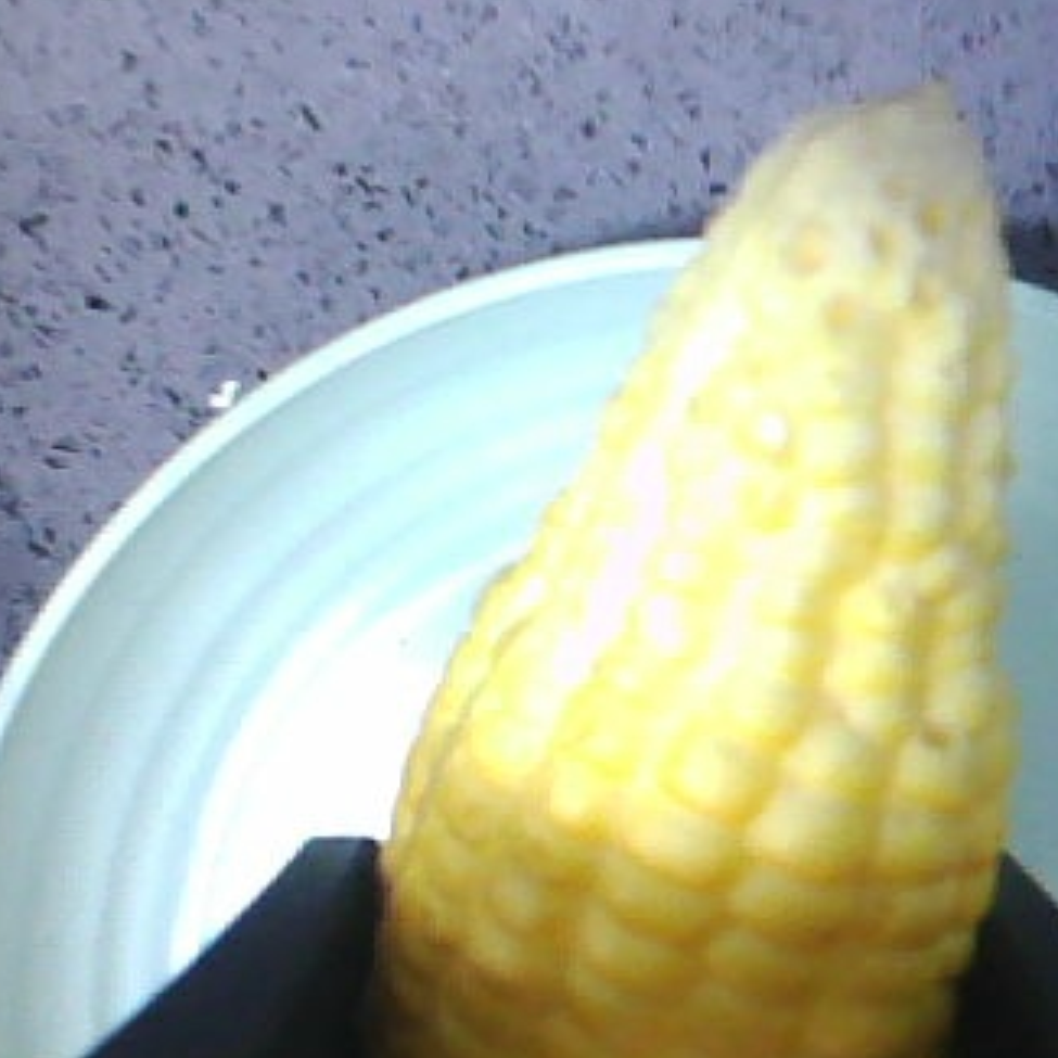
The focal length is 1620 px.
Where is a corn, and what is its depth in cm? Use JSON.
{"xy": [698, 835], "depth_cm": 9.6}
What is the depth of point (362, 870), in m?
0.11
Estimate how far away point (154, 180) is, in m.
0.22
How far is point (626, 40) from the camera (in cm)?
21.2
